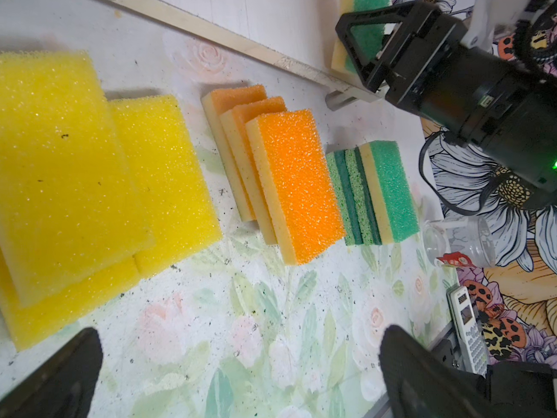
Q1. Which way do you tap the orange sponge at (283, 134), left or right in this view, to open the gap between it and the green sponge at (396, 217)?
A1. Left.

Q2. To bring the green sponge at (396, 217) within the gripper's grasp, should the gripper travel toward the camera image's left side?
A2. No.

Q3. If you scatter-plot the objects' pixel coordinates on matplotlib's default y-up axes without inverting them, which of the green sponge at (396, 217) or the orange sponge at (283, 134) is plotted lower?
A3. The orange sponge.

